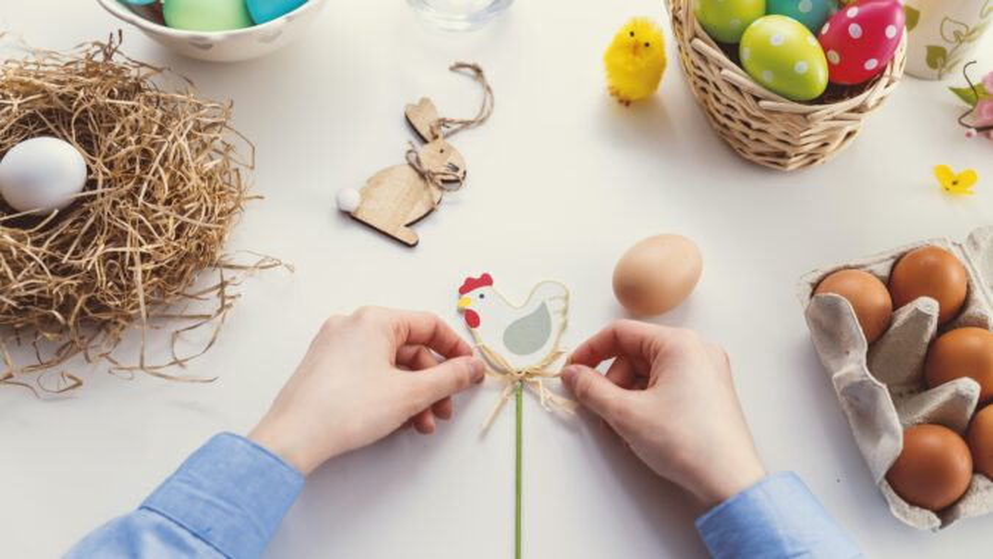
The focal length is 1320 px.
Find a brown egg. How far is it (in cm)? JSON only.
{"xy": [656, 274], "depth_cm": 75.9}
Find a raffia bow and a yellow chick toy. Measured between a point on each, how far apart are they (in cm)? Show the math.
Raffia bow: at (527, 380), depth ≈ 76.4 cm
Yellow chick toy: at (634, 61), depth ≈ 83.9 cm
Offset in the image plane ≈ 20.9 cm
Depth offset = 83.9 − 76.4 = 7.5 cm
Total distance = √(offset in the image plane² + depth offset²) = √(20.9² + 7.5²) = 22.2 cm
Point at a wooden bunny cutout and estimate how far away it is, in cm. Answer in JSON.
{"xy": [418, 171], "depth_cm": 82.9}
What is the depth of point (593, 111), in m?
0.863
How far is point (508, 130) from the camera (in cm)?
85.2
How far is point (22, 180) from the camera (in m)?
0.742
